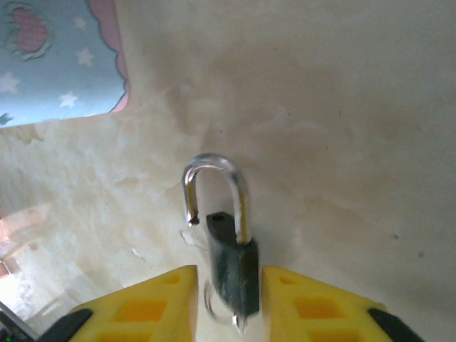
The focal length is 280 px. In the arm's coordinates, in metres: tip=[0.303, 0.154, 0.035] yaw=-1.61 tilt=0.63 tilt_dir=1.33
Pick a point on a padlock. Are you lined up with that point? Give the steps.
Padlock: pixel (236, 267)
Where the gripper would land if lowered vertically: (236, 273)
Offset right in the image ≈ 0.000 m
Offset up in the image ≈ 0.002 m
Image right, in the arm's axes = (cos(yaw), sin(yaw)) = (cos(-1.61), sin(-1.61)) = (-0.039, -0.999)
Image up, in the arm's axes = (-sin(yaw), cos(yaw)) = (0.999, -0.039)
Move = offset right × image right + offset up × image up = 0.000 × (-0.039, -0.999) + 0.002 × (0.999, -0.039) = (0.002, 0.000) m
Goal = tip + move = (0.303, 0.154) + (0.002, 0.000) = (0.305, 0.154) m
Distance to move = √(0.002² + 0.000²) = 0.002 m
Lined up (within 0.02 m)? 0.002 < 0.02, so yes
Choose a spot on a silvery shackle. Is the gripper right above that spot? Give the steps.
Silvery shackle: pixel (211, 161)
Where the gripper would land if lowered vertically: (236, 273)
Offset right in the image ≈ -0.020 m
Offset up in the image ≈ 0.033 m
Image right, in the arm's axes = (cos(yaw), sin(yaw)) = (cos(-1.61), sin(-1.61)) = (-0.039, -0.999)
Image up, in the arm's axes = (-sin(yaw), cos(yaw)) = (0.999, -0.039)
Move = offset right × image right + offset up × image up = -0.020 × (-0.039, -0.999) + 0.033 × (0.999, -0.039) = (0.034, 0.019) m
Goal = tip + move = (0.303, 0.154) + (0.034, 0.019) = (0.337, 0.173) m
Distance to move = √(0.034² + 0.019²) = 0.039 m
Lined up (within 0.02 m)? 0.039 ≥ 0.02, so no
